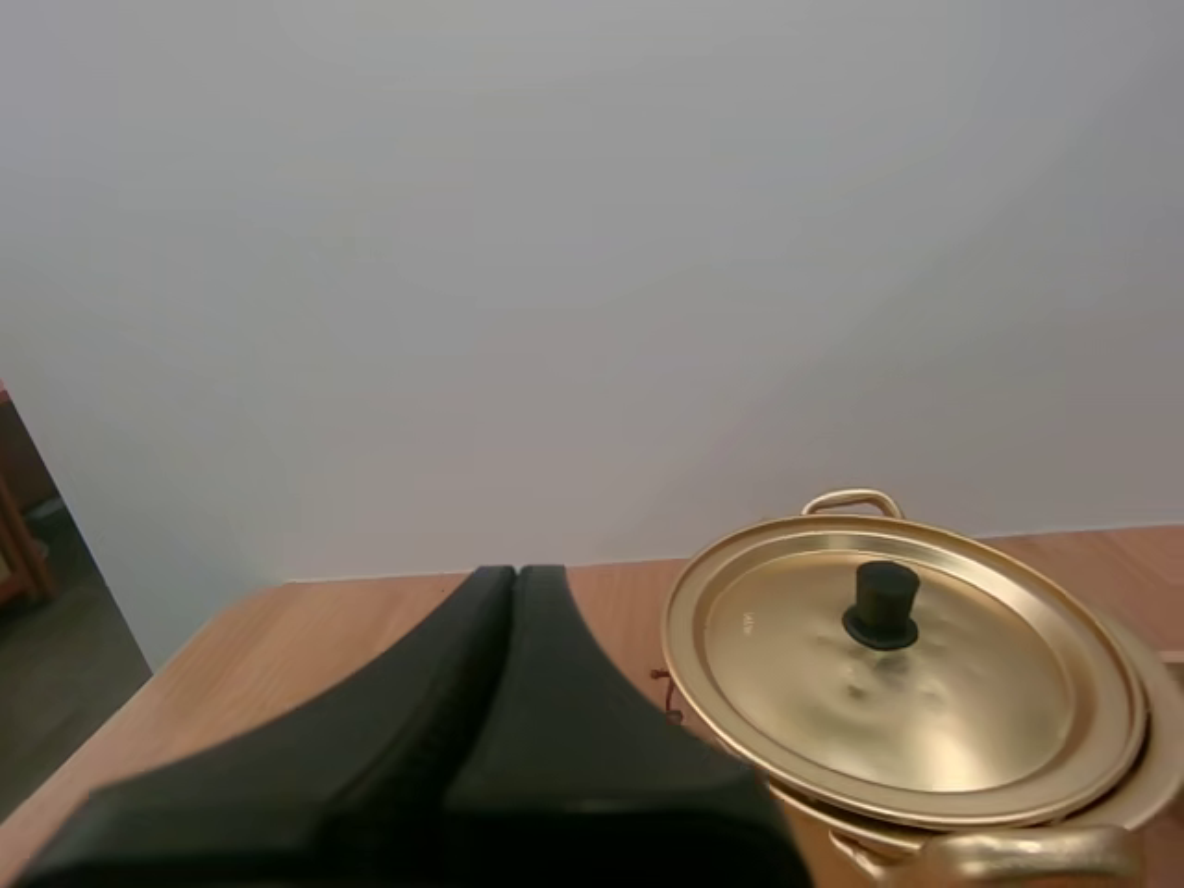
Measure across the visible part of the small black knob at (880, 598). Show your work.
Physical size ~ 3.3 cm
Edge pixels: (879, 650), (882, 561)
Size in pixels = sqrt((882 - 879)**2 + (650 - 561)**2) = 89 px
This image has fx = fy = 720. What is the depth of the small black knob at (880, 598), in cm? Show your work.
Depth = focal length * physical size / size in pixels = 720 * 3.3 / 89 = 26.7 cm
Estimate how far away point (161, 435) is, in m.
0.512
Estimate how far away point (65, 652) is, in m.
1.680
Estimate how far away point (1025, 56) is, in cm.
36.5
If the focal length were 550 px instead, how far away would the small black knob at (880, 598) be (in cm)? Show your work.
Depth = focal length * physical size / size in pixels = 550 * 3.3 / 89 = 20.4 cm
